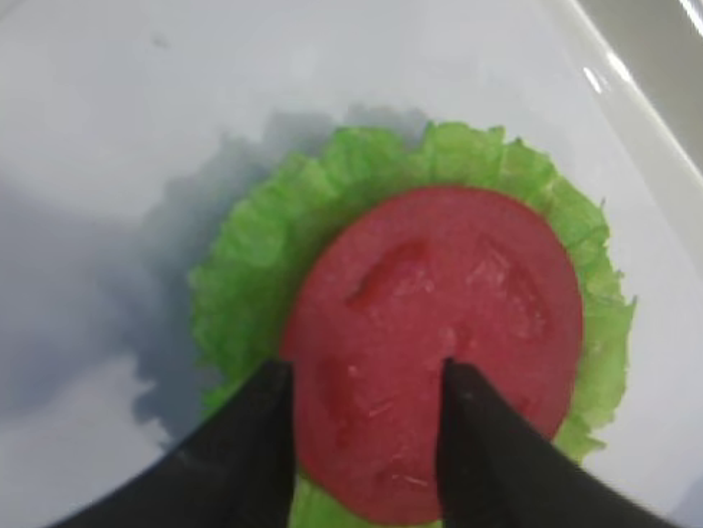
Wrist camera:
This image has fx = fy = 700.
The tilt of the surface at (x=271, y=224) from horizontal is 9°.
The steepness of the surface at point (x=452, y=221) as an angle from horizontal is 17°.
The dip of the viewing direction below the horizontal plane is 68°.
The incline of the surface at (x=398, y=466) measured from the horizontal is 6°.
